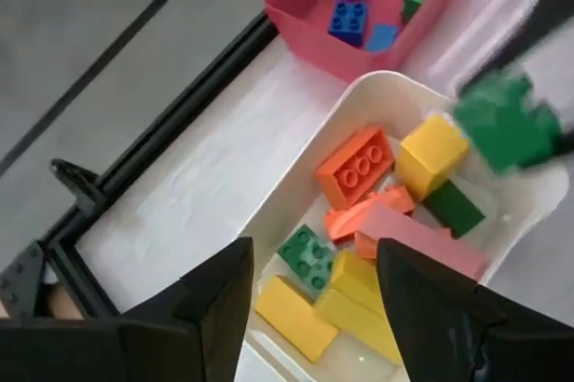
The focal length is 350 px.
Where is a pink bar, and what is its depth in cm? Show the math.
Location: (387, 222)
Endpoints: (367, 216), (484, 271)
Size in the image = sqrt((484 - 367)**2 + (271 - 216)**2) = 129 px
True size ~ 7.9 cm
Depth = focal length * true size / size in the image = 350 * 7.9 / 129 = 21.4 cm
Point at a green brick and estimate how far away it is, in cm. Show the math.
Location: (448, 204)
Endpoints: (440, 222), (466, 197)
Size in the image = sqrt((466 - 440)**2 + (222 - 197)**2) = 36 px
True size ~ 2.6 cm
Depth = focal length * true size / size in the image = 350 * 2.6 / 36 = 25.3 cm
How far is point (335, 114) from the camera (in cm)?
23.3
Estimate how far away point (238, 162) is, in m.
0.333
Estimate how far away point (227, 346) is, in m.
0.077
